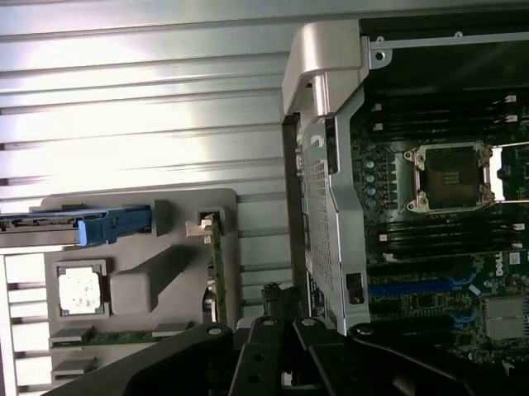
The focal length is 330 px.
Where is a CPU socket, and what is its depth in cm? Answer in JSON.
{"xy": [450, 172], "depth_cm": 35.1}
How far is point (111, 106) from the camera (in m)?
0.363
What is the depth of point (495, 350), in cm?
35.9
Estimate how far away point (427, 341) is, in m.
0.355
